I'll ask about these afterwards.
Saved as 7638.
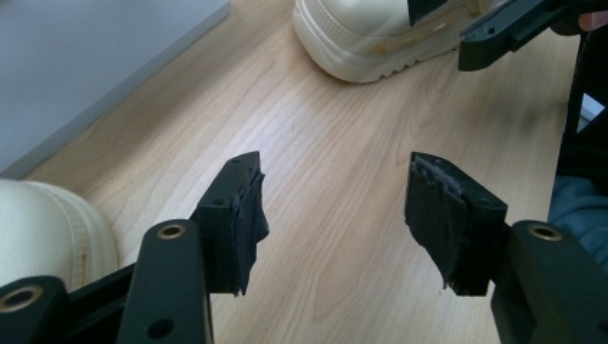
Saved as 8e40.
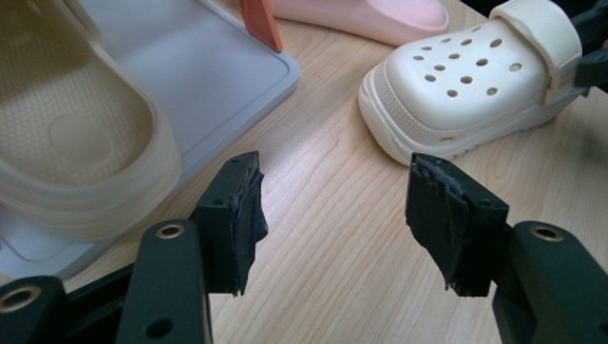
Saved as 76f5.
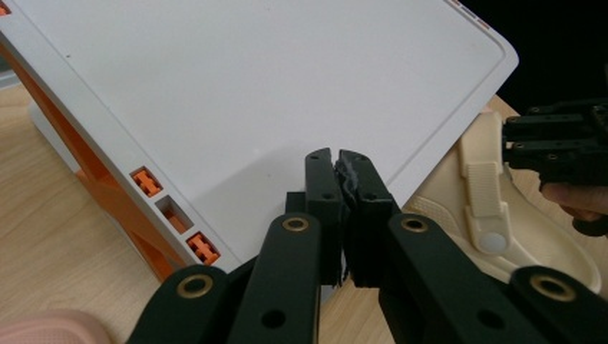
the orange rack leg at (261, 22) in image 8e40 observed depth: 26.4cm.
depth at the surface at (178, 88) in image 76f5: 11.4cm.
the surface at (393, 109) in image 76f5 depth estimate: 14.5cm.
